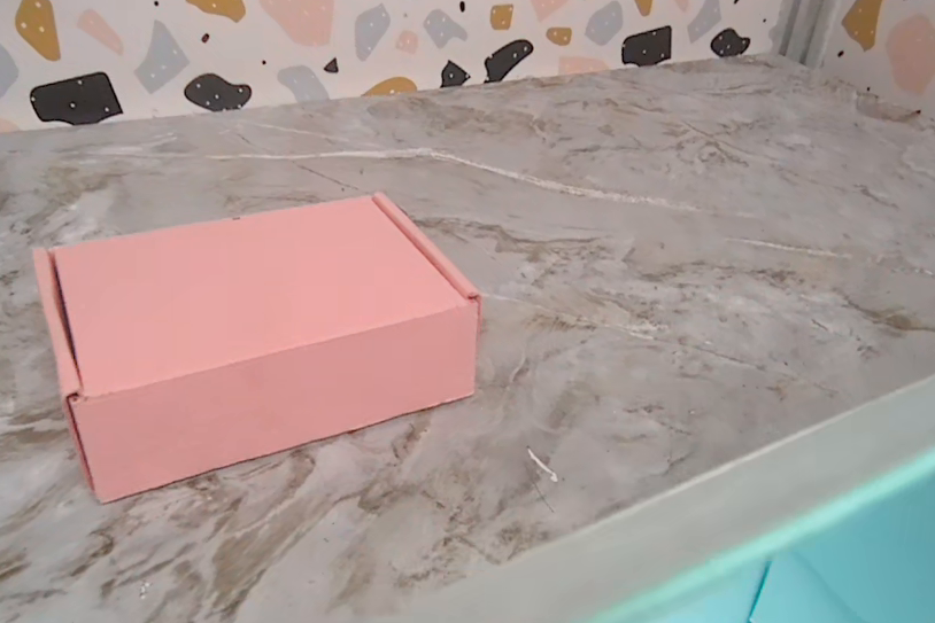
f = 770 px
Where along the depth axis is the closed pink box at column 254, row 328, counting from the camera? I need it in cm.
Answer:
27.9 cm
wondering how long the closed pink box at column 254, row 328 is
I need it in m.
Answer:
0.152 m
